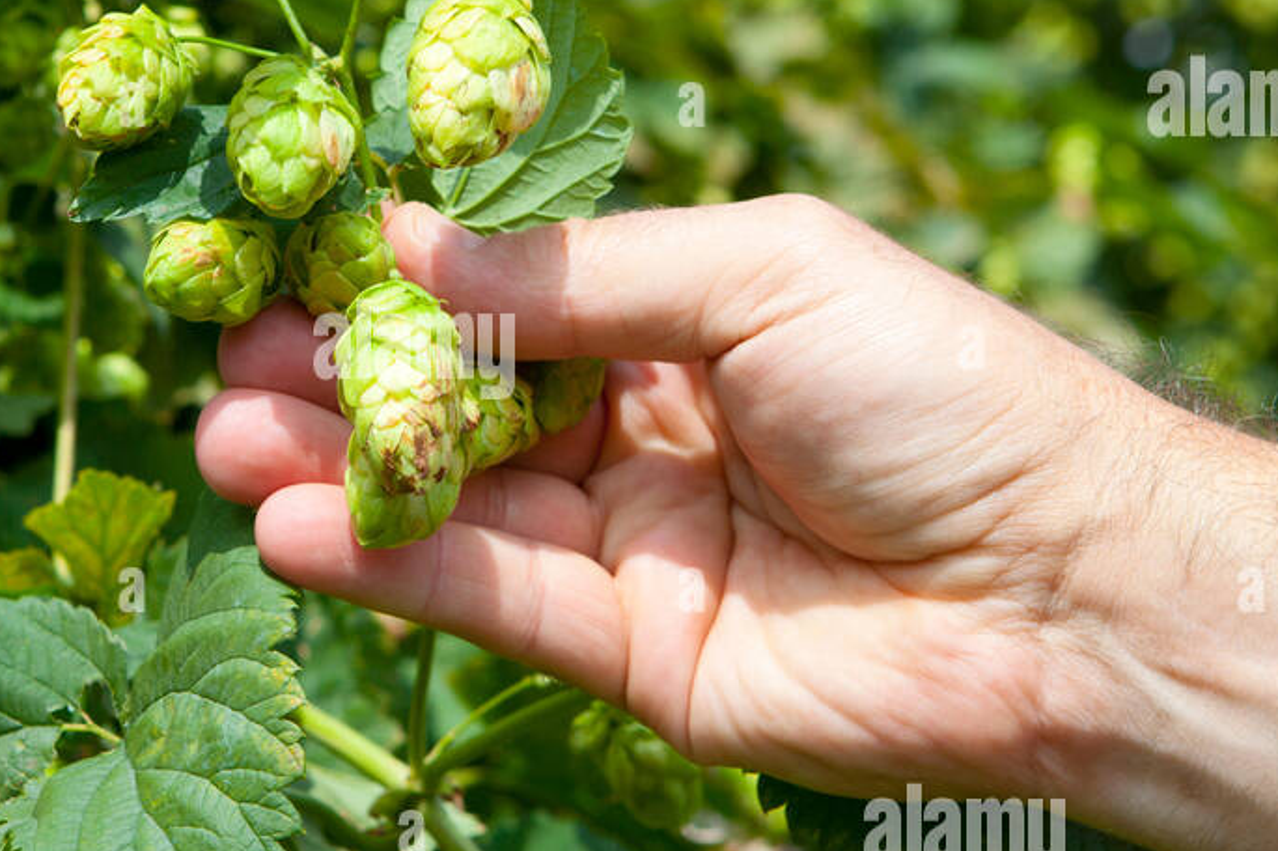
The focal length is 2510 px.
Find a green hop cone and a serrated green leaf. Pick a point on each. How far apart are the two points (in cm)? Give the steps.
Green hop cone: pixel (403, 385), depth ≈ 41.6 cm
Serrated green leaf: pixel (189, 769), depth ≈ 42.8 cm
Gap in the image plane ≈ 7.5 cm
Depth gap = 42.8 − 41.6 = 1.2 cm
Straight-line distance = √(gap in the image plane² + depth gap²) = √(7.5² + 1.2²) = 7.6 cm
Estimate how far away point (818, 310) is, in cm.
47.4
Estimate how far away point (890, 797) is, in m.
0.492
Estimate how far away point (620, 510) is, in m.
0.529
